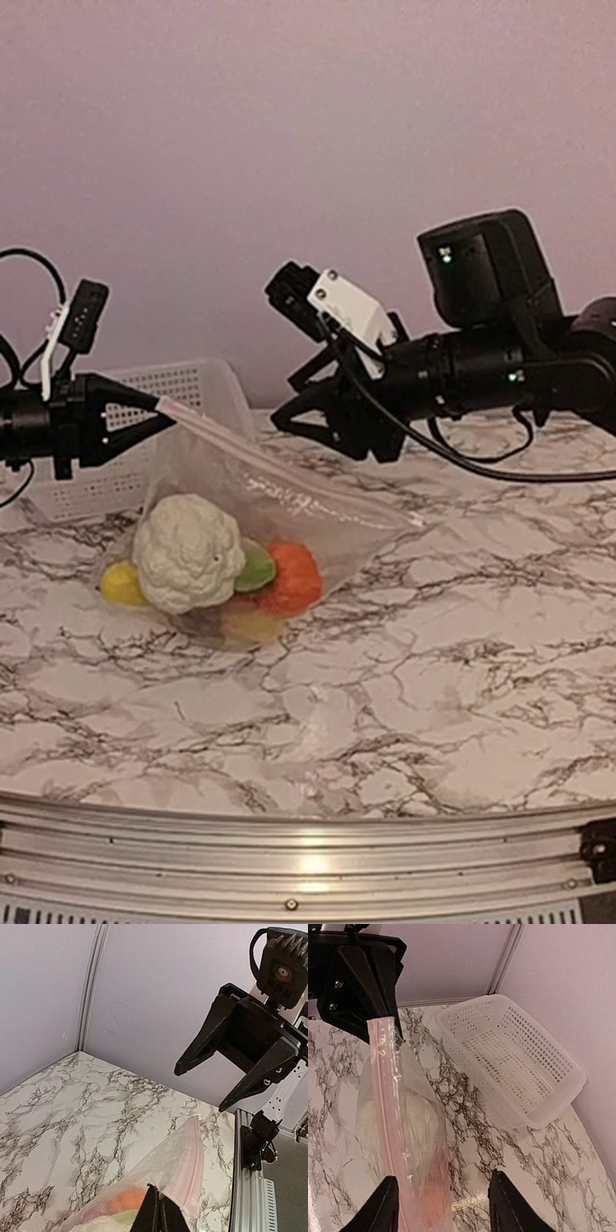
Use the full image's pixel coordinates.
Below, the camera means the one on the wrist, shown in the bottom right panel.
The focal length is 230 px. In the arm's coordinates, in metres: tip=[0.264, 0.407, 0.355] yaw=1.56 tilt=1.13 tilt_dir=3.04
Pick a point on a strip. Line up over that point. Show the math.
Strip: pixel (386, 1097)
Where the gripper would land: (403, 1214)
Error right in the image ≈ -0.029 m
Error up in the image ≈ 0.048 m
Image right, in the arm's axes = (cos(yaw), sin(yaw)) = (cos(1.56), sin(1.56)) = (0.011, 1.000)
Image up, in the arm's axes = (-sin(yaw), cos(yaw)) = (-1.000, 0.011)
Move = error right × image right + error up × image up = -0.029 × (0.011, 1.000) + 0.048 × (-1.000, 0.011) = (-0.048, -0.028) m
Target = tip + move = (0.264, 0.407) + (-0.048, -0.028) = (0.216, 0.379) m
Distance to move = √((-0.048)² + (-0.028)²) = 0.056 m
Lined up to begin with (within 0.02 m)? 0.056 ≥ 0.02, so no
